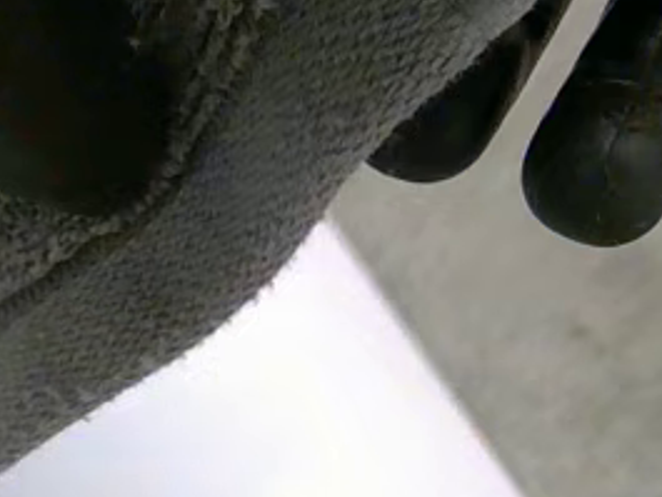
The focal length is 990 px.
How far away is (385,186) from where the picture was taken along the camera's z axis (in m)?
0.729

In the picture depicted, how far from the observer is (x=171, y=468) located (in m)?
0.480

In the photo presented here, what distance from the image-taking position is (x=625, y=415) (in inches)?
27.04

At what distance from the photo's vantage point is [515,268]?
698mm

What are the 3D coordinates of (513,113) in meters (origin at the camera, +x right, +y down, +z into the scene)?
(0.123, -0.091, 0.674)

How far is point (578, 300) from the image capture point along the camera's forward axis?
2.247ft

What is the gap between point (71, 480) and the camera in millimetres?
431

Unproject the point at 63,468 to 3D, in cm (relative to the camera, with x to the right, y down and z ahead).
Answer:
(-11.8, 9.7, 43.1)

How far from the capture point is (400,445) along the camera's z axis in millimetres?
646

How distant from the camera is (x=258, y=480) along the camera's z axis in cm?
52.2

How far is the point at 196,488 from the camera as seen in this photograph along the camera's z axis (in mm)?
484

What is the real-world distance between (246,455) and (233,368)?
57 mm

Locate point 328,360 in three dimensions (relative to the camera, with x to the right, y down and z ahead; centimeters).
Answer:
(-0.2, 7.3, 63.9)
